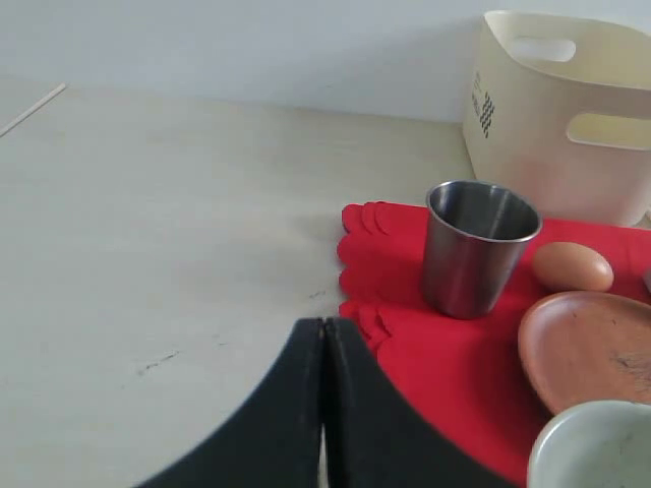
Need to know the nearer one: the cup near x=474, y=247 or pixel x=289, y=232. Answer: the cup near x=474, y=247
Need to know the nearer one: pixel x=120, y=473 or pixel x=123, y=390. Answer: pixel x=120, y=473
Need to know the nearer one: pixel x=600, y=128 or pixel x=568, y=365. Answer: pixel x=568, y=365
